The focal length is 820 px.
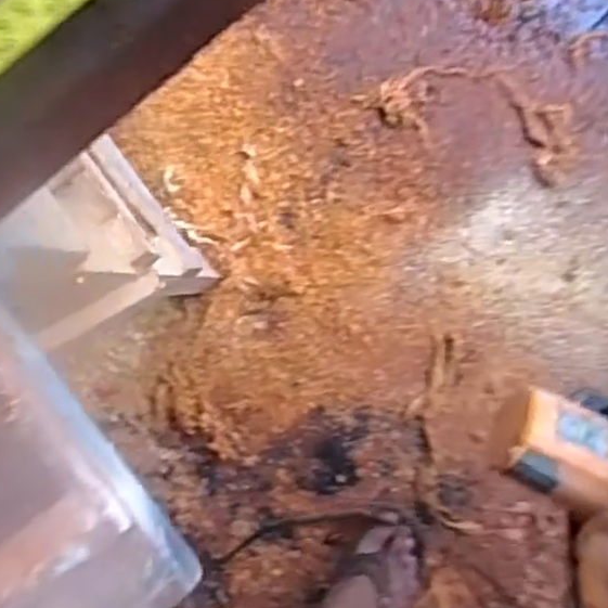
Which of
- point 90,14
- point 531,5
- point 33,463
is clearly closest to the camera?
point 90,14

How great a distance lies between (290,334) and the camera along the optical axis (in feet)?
3.891

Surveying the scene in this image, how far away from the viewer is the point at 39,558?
379mm

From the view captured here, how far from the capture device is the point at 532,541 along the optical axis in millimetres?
1169

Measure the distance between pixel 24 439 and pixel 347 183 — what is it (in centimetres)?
85.9

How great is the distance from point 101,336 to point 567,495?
703mm

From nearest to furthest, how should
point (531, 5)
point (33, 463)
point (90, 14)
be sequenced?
point (90, 14), point (33, 463), point (531, 5)

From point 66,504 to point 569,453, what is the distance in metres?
0.484

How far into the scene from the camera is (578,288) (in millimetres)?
1141

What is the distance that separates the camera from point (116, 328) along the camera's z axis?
3.907 ft

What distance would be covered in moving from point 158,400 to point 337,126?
0.472 m

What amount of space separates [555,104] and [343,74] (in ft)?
0.999

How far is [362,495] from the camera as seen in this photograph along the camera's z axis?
47.04 inches

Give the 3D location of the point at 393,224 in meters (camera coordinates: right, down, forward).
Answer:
(0.130, -0.114, 1.173)

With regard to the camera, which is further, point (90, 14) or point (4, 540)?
point (4, 540)

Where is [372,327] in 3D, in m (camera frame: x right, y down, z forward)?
(0.098, 0.033, 1.164)

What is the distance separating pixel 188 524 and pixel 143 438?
0.468 feet

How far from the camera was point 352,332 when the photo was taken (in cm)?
117.8

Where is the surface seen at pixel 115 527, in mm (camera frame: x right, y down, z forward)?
(-84, 100, 375)

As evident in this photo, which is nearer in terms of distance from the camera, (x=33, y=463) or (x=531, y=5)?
(x=33, y=463)

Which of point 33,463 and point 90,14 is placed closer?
point 90,14

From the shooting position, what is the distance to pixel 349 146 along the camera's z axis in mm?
1176

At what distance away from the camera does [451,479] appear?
46.30 inches
